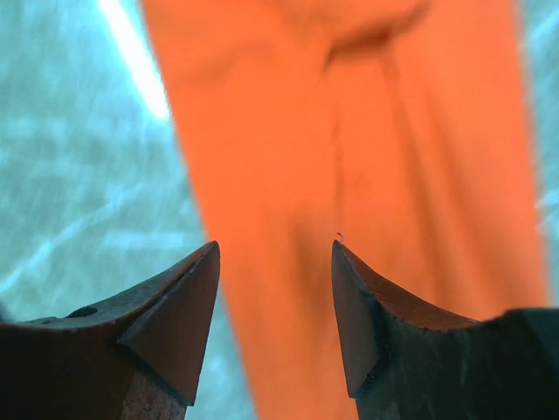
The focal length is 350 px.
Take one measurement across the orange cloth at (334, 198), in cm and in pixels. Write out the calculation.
Physical size ≈ 24.4 cm
Endpoints: (202, 215), (531, 173)
Size in the image = √((531 − 202)² + (215 − 173)²) = 332 px
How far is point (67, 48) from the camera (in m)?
0.223
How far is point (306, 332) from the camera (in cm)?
27.4
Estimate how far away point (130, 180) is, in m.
0.245
